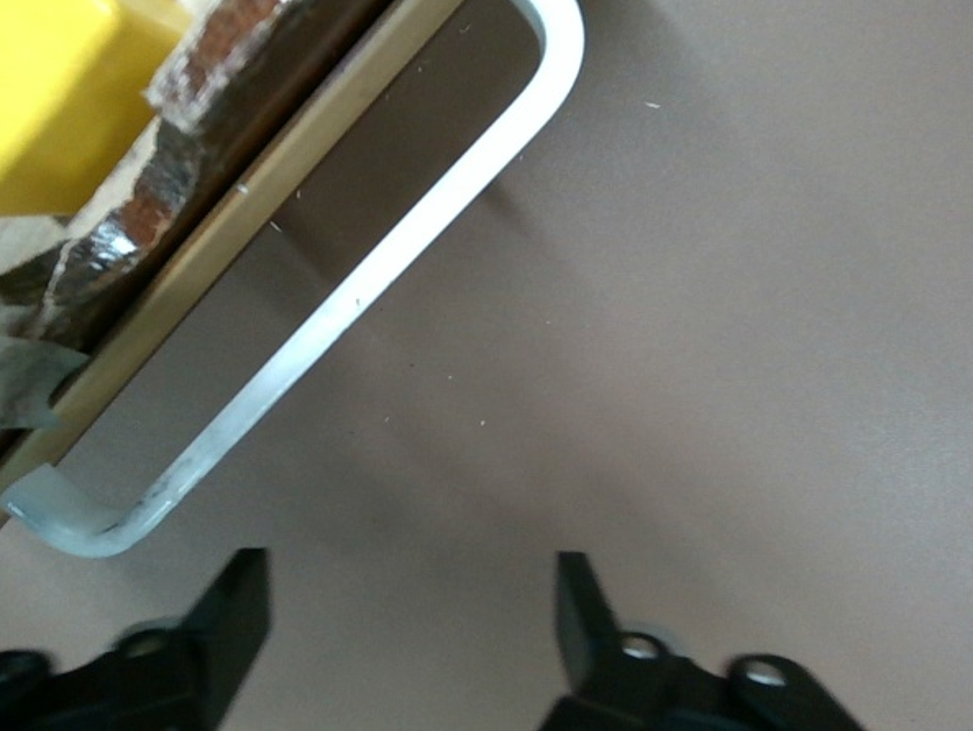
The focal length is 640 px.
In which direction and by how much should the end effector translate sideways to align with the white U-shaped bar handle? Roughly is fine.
left by 0.08 m
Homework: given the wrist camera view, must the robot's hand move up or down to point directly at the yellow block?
up
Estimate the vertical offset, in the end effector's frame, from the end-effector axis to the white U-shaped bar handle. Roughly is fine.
up by 0.02 m
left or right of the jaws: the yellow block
left
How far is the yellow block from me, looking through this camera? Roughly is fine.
0.11 m
